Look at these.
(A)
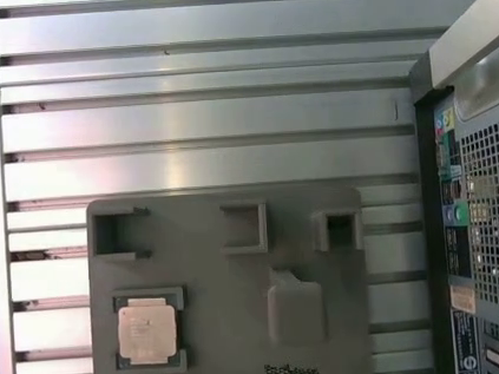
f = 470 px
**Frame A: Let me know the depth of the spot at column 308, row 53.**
387 mm.

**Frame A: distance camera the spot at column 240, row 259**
365 mm.

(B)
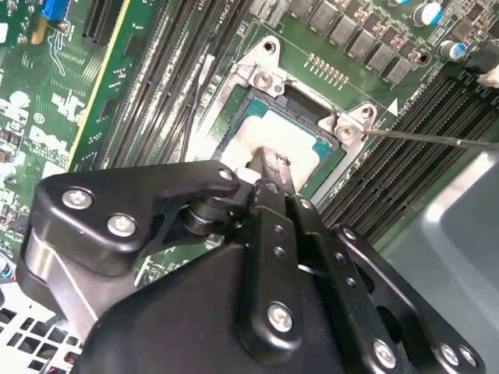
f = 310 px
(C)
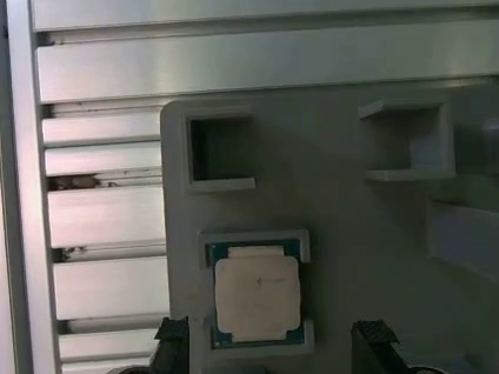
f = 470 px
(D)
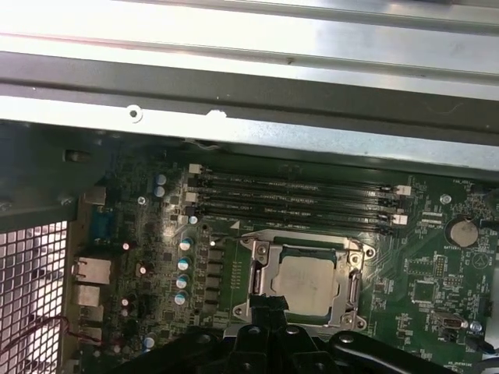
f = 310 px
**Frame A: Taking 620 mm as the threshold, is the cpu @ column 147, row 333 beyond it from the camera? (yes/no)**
No.

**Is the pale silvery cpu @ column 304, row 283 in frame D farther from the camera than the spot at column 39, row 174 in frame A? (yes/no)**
No.

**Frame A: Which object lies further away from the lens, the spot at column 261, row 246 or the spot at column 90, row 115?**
The spot at column 90, row 115.

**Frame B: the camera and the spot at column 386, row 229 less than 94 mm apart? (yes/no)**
No.

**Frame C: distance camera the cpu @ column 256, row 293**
240 mm.

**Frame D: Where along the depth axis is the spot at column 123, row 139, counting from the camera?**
187 mm.

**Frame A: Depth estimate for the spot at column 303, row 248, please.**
366 mm.

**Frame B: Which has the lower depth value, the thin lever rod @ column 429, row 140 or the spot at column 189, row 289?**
The spot at column 189, row 289.

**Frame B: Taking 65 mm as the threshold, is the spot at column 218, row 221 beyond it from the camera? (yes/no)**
Yes.

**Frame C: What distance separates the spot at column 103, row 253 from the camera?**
258 mm.

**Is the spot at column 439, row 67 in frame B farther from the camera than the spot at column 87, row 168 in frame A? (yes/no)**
No.

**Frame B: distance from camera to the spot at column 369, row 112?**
150 mm.

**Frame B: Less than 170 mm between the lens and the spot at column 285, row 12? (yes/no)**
Yes.

